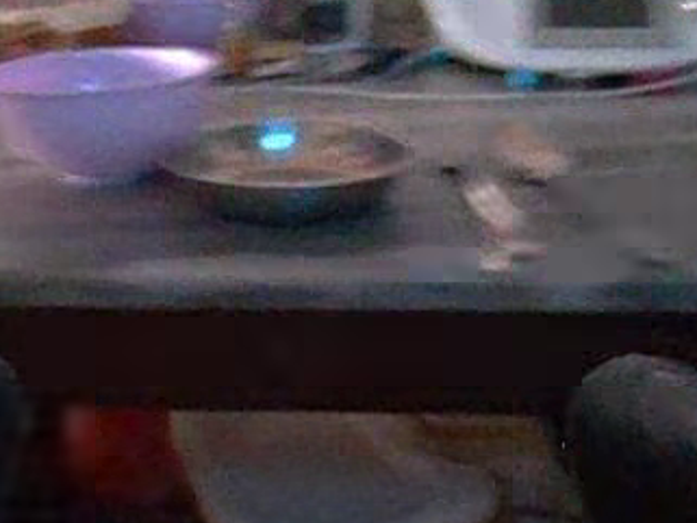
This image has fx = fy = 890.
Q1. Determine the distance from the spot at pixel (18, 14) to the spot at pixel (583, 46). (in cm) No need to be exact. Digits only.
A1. 44

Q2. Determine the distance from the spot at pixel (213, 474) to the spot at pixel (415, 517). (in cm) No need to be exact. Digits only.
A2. 20

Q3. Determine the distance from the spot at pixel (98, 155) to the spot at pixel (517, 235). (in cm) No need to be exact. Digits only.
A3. 22

